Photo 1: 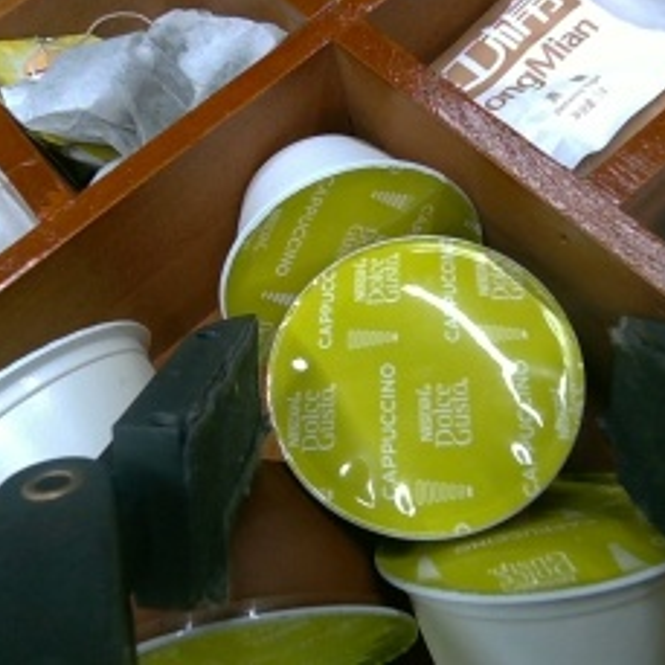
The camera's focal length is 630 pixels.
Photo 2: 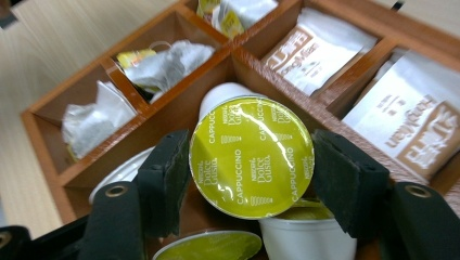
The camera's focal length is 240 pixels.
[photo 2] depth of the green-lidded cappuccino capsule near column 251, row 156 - 3 inches
